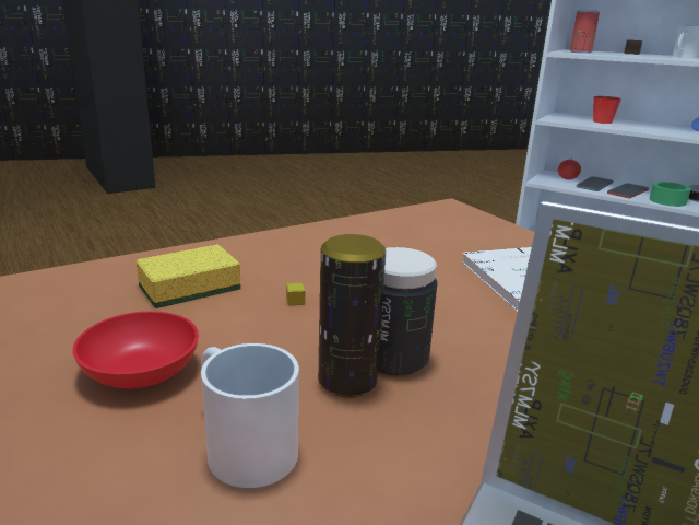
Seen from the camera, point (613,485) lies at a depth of 37.0 centimetres.
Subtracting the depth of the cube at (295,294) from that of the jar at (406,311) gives -14.3 centimetres.
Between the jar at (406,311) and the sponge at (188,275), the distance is 26.7 centimetres.
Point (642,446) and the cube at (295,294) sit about 38.5 centimetres from each other.
